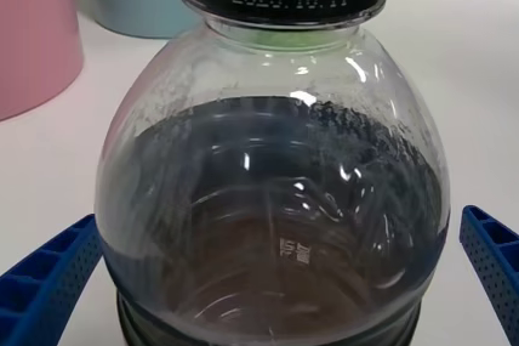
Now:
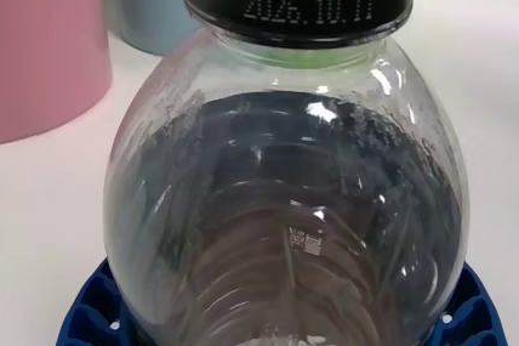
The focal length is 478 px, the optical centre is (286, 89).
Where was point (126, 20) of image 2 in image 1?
[99, 1]
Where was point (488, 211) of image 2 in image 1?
[469, 185]
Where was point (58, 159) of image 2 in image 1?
[28, 146]
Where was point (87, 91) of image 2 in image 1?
[58, 75]
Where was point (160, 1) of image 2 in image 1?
out of view
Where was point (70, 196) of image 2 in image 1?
[40, 183]
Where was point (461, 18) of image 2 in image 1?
out of view
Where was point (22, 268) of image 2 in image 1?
out of view
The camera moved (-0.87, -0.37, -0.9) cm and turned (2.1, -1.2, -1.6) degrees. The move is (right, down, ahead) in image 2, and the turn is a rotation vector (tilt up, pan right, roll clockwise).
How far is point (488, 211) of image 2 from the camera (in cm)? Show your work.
In image 1: (469, 185)
Lens distortion: small
Without the rotation = (469, 185) rotated by (-2.1, 1.2, 1.6) degrees = (479, 210)
Disparity in x = 479 - 488 = -9 px, too small to triangulate
Depth ~ 27.7 cm
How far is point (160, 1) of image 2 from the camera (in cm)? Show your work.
In image 1: out of view, so can't triangulate
Depth ~ 40.7 cm
